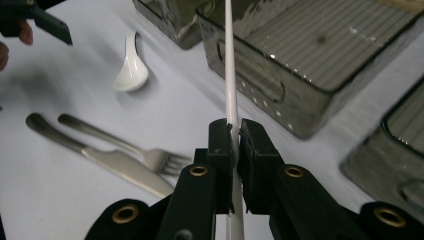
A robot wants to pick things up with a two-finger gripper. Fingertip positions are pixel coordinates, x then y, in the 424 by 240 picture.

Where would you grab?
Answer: [[119, 62], [151, 56]]

